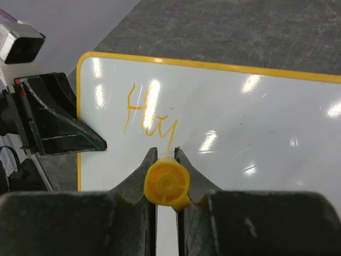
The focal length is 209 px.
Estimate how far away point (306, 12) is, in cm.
39.7
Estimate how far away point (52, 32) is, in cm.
57.7
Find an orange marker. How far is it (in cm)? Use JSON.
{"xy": [167, 183], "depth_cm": 7.6}
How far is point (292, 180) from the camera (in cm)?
17.7
